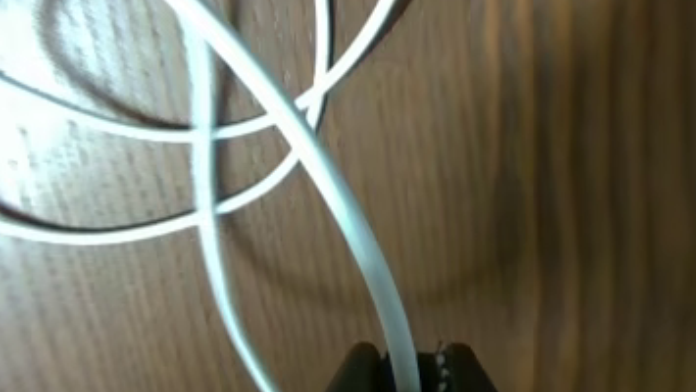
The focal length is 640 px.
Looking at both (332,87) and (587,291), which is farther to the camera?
(587,291)

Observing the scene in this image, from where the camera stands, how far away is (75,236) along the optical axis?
166 mm

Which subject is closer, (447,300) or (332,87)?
(332,87)

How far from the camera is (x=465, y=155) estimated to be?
0.162m

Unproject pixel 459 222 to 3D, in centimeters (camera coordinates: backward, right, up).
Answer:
(-16.8, 3.0, -0.7)

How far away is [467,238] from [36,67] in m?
0.112

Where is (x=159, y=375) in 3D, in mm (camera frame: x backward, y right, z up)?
(-182, -50, -48)

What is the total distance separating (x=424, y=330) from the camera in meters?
0.180

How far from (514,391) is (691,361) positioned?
0.056 metres

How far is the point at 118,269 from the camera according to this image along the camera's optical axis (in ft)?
0.558

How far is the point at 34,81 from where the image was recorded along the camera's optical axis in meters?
0.152

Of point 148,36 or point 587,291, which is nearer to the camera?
point 148,36

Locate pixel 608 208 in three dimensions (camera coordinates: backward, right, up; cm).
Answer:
(-16.9, 7.1, -0.4)

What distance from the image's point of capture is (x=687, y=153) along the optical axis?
6.45 inches

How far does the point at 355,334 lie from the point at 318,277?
20 mm

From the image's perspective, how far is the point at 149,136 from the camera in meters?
0.157

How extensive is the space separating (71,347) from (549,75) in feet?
0.470

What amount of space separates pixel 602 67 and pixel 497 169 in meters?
0.037

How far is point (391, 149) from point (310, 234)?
0.100 feet

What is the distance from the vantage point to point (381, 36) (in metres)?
0.150

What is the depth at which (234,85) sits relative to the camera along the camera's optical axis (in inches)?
6.03
